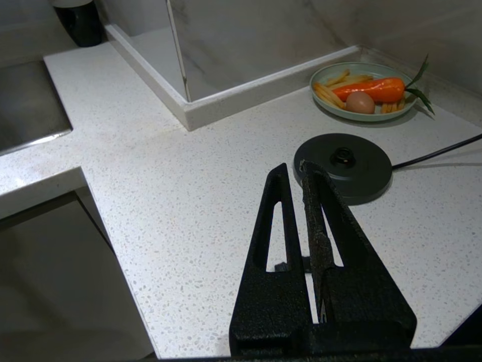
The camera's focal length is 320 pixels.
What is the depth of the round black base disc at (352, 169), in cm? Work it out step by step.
True size ≈ 14.0 cm
Endpoints: (300, 147), (388, 185)
Apparent size = √((388 - 300)² + (185 - 147)²) = 96 px
Distance from the camera = focal length · true size / apparent size = 320 · 14.0 / 96 = 46.7 cm
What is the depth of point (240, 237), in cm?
39.9
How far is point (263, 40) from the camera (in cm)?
55.1
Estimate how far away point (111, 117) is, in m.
0.585
